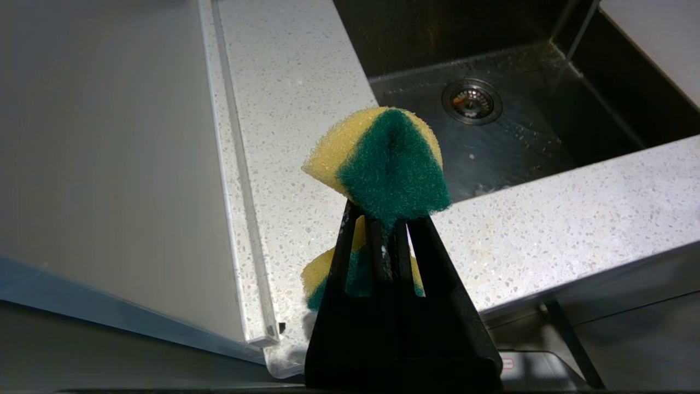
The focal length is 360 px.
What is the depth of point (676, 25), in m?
0.580
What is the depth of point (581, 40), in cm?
71.0
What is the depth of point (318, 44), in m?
0.463
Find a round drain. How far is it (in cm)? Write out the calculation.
Location: (472, 104)
Endpoints: (442, 101), (501, 101)
Apparent span = 501 − 442 = 59 px
Real span ≈ 11.7 cm
Depth = focal length × real span ÷ apparent span = 360 × 11.7 ÷ 59 = 71.4 cm
